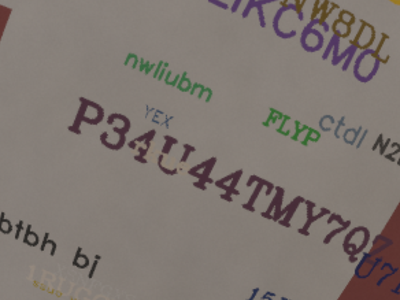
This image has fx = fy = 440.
(1) Is distance camera to point x=299, y=140 smaller than 0.053 m? Format: JSON
Solution: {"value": false}
(2) distance point x=34, y=182 and point x=299, y=140
Answer in m. Round it. Format: JSON
Solution: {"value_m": 0.08}
(3) How far would I have to move to get from point x=107, y=69 to point x=136, y=4 in a straight line? Answer in m. Round it. Format: JSON
Solution: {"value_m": 0.02}
